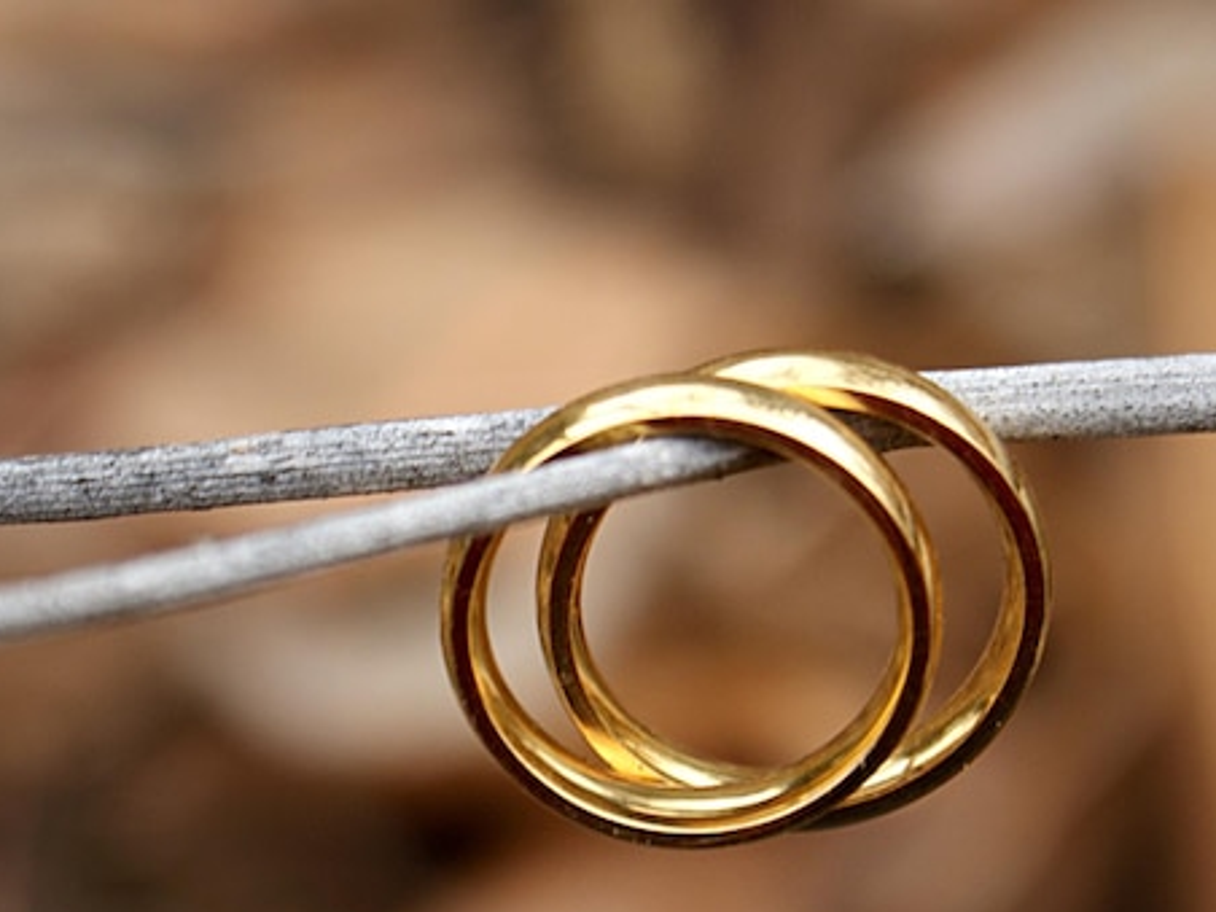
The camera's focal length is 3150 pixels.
**What depth does the camera see the gold ring at (959,708) at? Use m. Return JSON.**
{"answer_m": 0.135}

**What depth does the camera see the pair of interlocking gold ring at (889,719) at? Use m. Return JSON.**
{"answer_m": 0.128}

**What depth does the camera see the spot at (671,450) at? Use m. Return JSON.**
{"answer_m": 0.127}

